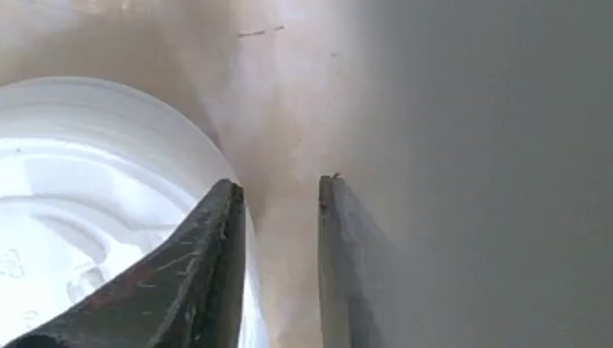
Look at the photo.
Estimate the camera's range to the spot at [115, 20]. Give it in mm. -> approximately 192 mm
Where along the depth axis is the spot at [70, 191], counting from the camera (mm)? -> approximately 148 mm
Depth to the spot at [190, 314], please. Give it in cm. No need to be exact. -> approximately 9 cm
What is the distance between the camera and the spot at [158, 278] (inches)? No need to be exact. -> approximately 4 in
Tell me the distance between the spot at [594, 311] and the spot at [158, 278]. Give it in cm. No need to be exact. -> approximately 18 cm
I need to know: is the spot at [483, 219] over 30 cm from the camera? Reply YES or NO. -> NO
